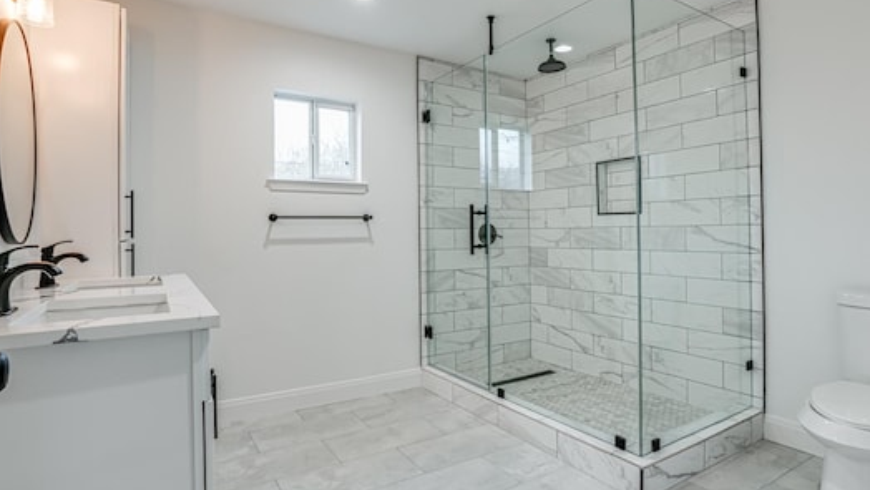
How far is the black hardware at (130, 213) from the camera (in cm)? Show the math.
Edges: (129, 190), (130, 236)
Real size ≈ 23.2 cm
Size in the image = √((130 - 129)² + (236 - 190)²) = 46 px
Focal length ≈ 490 px
Depth = focal length · real size / size in the image = 490 · 23.2 / 46 = 247.1 cm
